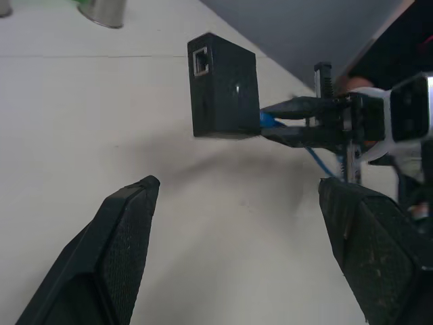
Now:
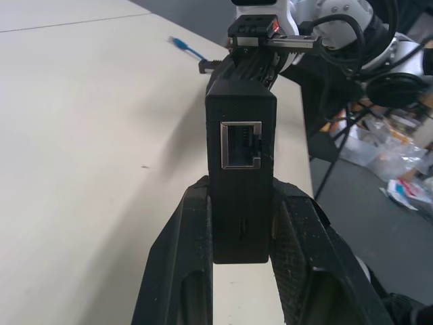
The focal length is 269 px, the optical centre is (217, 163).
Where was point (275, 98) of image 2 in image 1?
moved
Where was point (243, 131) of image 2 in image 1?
moved
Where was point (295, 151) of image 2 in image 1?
hidden
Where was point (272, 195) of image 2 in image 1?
on the gripper
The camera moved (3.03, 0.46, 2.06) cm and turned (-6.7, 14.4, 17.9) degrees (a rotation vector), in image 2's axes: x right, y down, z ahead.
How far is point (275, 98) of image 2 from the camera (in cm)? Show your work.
Match in image 1: it moved, so can't triangulate
Depth by eye ≈ 8.1 cm
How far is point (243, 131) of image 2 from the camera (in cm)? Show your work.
Match in image 1: it moved, so can't triangulate
Depth by eye ≈ 8.0 cm
